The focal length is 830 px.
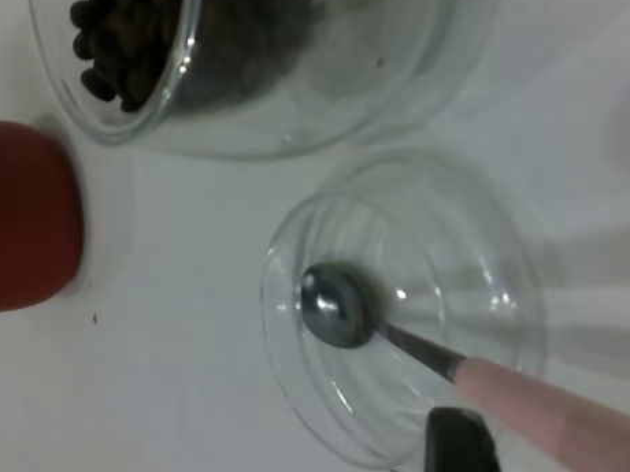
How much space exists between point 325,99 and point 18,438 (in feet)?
1.20

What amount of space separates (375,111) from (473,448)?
5.47 inches

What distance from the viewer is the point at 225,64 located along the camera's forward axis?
173 mm

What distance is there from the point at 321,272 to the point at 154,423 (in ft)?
0.51

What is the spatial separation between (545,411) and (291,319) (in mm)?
133

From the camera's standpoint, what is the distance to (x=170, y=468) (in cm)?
35.8

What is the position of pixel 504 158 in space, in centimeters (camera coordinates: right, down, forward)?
(4.5, -1.9, 20.2)

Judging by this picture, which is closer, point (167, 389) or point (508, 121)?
point (508, 121)

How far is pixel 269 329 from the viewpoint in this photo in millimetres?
287

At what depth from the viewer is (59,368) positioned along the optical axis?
0.44 metres

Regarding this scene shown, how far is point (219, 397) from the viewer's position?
31.8 centimetres

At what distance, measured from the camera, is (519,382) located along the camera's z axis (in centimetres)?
16.4

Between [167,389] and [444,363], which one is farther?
[167,389]

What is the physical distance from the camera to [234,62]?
0.574ft

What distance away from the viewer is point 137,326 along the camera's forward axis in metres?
0.36

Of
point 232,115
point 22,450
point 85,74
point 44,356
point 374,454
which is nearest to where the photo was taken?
point 85,74

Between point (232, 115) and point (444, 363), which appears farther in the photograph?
point (232, 115)

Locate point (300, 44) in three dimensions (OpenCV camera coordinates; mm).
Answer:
(-3, -45, 194)

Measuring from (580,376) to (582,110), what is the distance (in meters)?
0.06

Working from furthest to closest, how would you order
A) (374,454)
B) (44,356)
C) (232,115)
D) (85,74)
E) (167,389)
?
1. (44,356)
2. (167,389)
3. (232,115)
4. (374,454)
5. (85,74)

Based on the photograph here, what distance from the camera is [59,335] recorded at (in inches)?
17.22

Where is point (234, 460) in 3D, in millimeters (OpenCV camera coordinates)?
(-30, 85, 315)

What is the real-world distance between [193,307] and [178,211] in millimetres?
38
